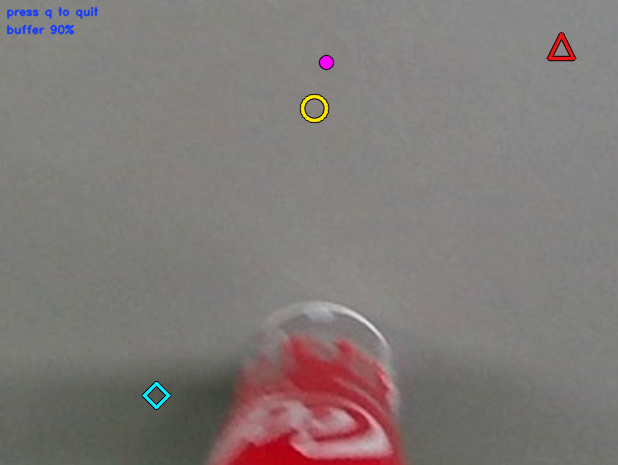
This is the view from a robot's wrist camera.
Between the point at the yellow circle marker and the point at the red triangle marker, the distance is 3.3 inches.
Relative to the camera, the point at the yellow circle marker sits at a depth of 11.5 inches.
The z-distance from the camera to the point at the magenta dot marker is 11.4 inches.
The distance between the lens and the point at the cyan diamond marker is 12.3 inches.
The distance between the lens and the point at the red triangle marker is 11.3 inches.
